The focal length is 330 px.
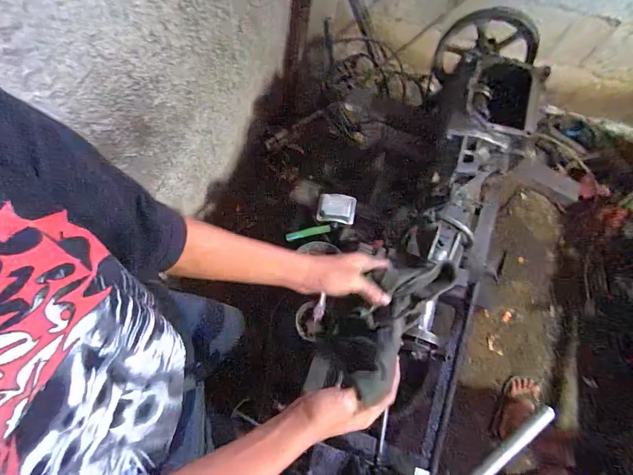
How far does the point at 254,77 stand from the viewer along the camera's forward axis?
1288mm

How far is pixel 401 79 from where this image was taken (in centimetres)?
170.3

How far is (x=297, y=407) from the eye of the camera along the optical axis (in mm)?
380

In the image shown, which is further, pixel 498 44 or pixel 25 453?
pixel 498 44

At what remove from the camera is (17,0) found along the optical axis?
1.517ft

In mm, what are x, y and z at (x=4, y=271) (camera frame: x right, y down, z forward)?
(-191, 21, 183)

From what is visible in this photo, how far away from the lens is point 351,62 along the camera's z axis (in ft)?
5.684

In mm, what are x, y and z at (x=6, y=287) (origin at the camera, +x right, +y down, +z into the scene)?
(-190, 31, 183)

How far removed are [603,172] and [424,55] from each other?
0.955 m

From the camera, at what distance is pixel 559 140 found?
163.4 cm

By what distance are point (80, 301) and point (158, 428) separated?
0.617 ft

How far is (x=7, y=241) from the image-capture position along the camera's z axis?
186 millimetres

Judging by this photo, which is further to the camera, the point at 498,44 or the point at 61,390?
the point at 498,44

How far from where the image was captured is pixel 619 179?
1555 millimetres

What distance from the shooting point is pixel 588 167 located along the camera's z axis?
5.282 feet

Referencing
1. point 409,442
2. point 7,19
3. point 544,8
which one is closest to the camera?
point 7,19

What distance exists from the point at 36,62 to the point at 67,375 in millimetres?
568

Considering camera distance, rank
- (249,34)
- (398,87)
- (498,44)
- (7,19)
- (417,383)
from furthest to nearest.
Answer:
(398,87)
(249,34)
(498,44)
(417,383)
(7,19)

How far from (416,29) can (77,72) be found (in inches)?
55.48

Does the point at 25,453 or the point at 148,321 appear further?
the point at 148,321

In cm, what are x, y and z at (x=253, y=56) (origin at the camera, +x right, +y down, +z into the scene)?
(-24.3, -67.0, 122.6)

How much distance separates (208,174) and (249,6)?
0.568 meters

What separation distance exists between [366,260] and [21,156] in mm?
376
